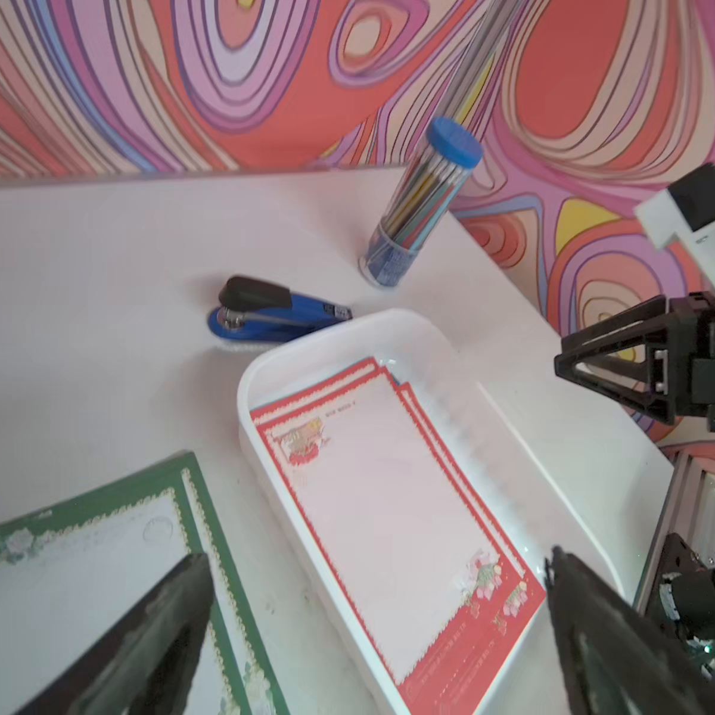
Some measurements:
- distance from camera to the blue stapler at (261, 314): 402mm
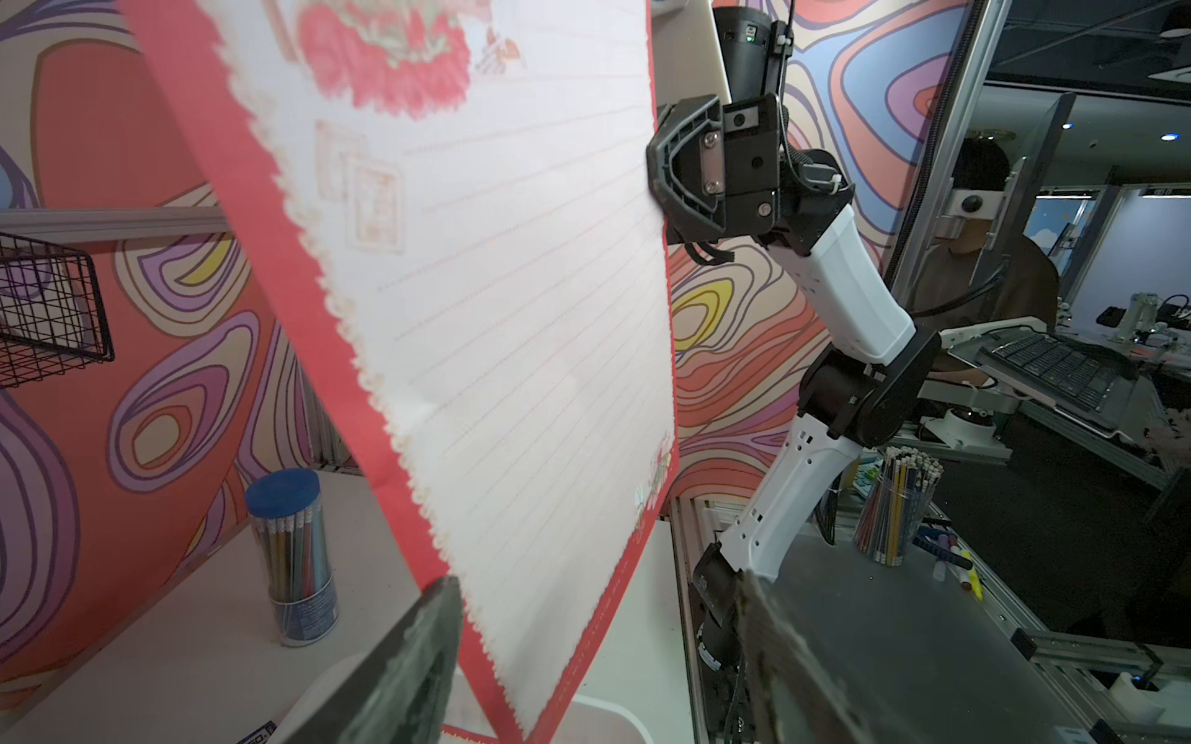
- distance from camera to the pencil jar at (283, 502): 453mm
